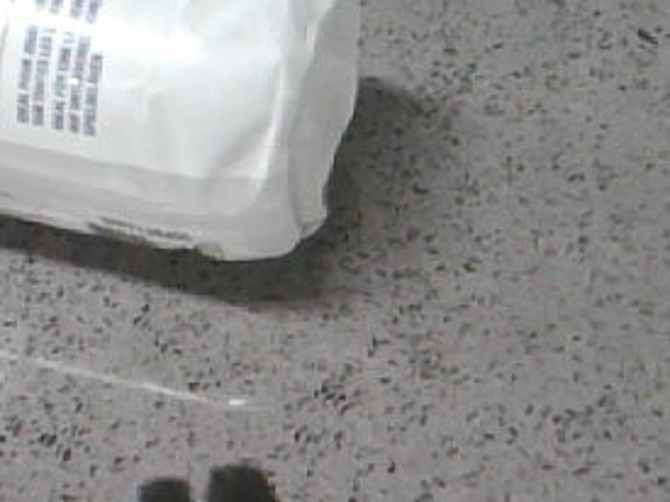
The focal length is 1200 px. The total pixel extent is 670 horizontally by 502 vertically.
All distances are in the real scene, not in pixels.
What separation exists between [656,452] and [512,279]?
0.050m

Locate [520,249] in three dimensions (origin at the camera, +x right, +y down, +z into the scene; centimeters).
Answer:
(4.3, 0.0, 28.6)

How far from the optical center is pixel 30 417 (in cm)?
26.2

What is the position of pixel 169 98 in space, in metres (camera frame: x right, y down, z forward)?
(-0.033, -0.030, 0.235)

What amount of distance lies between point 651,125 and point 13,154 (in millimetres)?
157

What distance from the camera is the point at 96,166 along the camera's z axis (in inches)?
9.57

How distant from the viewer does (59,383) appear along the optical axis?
267mm

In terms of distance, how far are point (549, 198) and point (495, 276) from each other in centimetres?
2.6

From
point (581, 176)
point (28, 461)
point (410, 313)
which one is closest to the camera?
point (28, 461)

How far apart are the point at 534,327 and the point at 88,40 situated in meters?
0.116

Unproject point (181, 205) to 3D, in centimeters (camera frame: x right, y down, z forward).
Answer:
(-3.2, -0.9, 24.5)

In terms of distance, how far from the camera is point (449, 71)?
0.320 meters

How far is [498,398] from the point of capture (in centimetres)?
26.4

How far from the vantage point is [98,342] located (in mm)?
273

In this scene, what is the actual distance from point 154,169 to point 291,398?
0.199 ft

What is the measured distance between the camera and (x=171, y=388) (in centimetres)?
26.6

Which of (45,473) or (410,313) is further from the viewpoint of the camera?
(410,313)

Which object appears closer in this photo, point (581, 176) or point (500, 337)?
point (500, 337)

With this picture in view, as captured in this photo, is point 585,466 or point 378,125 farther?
point 378,125

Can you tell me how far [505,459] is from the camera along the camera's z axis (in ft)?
0.837

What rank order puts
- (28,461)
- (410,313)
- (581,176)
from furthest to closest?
(581,176) > (410,313) > (28,461)

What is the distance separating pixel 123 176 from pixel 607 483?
0.382ft

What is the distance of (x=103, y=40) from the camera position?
23.6cm
